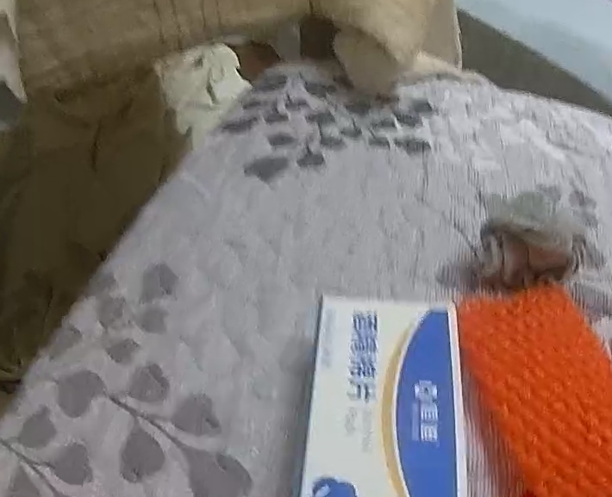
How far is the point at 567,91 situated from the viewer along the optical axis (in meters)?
0.693

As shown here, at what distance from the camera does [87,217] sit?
112.2 centimetres

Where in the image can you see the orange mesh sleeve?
(574,421)

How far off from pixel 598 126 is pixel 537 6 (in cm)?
60.2

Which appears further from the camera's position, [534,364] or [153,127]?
[153,127]

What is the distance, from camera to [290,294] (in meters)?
0.254

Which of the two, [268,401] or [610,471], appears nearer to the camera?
[610,471]

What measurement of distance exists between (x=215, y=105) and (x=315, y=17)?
1.088 m

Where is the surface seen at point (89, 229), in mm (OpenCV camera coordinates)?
(-469, -57, 1089)

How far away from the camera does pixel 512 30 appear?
2.581ft

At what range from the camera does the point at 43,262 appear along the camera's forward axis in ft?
3.329

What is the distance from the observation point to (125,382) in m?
0.218

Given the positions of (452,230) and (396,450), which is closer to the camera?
(396,450)

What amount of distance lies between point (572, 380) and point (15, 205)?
130.9 centimetres

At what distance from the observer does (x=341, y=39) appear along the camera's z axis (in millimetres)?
405

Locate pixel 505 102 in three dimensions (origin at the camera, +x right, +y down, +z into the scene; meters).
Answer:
(0.162, -0.128, 0.408)

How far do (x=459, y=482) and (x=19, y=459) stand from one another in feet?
0.585

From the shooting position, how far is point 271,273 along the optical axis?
0.869ft
